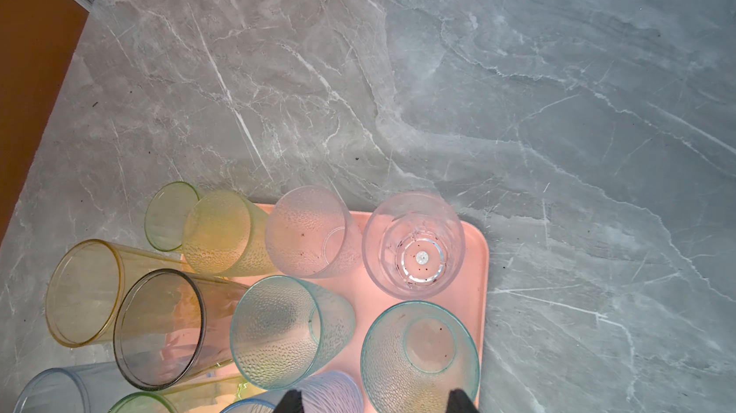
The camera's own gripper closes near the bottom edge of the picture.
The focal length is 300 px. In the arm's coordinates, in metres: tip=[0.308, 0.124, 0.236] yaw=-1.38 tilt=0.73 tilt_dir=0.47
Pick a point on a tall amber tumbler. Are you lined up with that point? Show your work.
Tall amber tumbler: pixel (101, 268)
Where the gripper would land if lowered straight down: (421, 358)
Offset right in the picture ≈ -0.272 m
Offset up in the picture ≈ 0.060 m
Picture right, in the arm's axes = (cos(yaw), sin(yaw)) = (cos(-1.38), sin(-1.38)) = (0.190, -0.982)
Picture up, in the arm's axes = (-sin(yaw), cos(yaw)) = (0.982, 0.190)
Move = offset right × picture right + offset up × picture up = -0.272 × (0.190, -0.982) + 0.060 × (0.982, 0.190) = (0.007, 0.279) m
Target = tip + move = (0.308, 0.124) + (0.007, 0.279) = (0.315, 0.403) m
Distance to move = √(0.007² + 0.279²) = 0.279 m
Lined up (within 0.02 m)? 0.279 ≥ 0.02, so no
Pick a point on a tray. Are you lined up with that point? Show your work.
Tray: pixel (461, 298)
Where the gripper would land if lowered straight down: (421, 358)
Offset right in the picture ≈ 0.030 m
Offset up in the picture ≈ 0.043 m
Picture right, in the arm's axes = (cos(yaw), sin(yaw)) = (cos(-1.38), sin(-1.38)) = (0.190, -0.982)
Picture up, in the arm's axes = (-sin(yaw), cos(yaw)) = (0.982, 0.190)
Move = offset right × picture right + offset up × picture up = 0.030 × (0.190, -0.982) + 0.043 × (0.982, 0.190) = (0.048, -0.021) m
Target = tip + move = (0.308, 0.124) + (0.048, -0.021) = (0.356, 0.103) m
Distance to move = √(0.048² + (-0.021)²) = 0.052 m
Lined up (within 0.02 m)? 0.052 ≥ 0.02, so no
